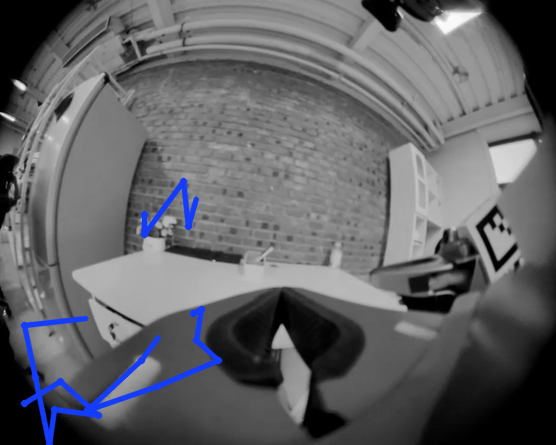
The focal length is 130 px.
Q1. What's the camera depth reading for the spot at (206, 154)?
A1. approximately 724 mm

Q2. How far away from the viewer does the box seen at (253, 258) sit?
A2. approximately 634 mm

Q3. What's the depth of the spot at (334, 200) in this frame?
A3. approximately 922 mm

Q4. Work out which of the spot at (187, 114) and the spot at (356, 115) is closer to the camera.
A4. the spot at (187, 114)

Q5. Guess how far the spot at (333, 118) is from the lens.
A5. approximately 924 mm

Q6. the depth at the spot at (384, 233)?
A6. approximately 1066 mm

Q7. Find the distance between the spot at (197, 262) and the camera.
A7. approximately 572 mm

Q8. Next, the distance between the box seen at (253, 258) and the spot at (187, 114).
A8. approximately 1116 mm

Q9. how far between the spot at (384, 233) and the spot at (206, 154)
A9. approximately 1619 mm

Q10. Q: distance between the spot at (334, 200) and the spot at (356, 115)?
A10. approximately 1010 mm

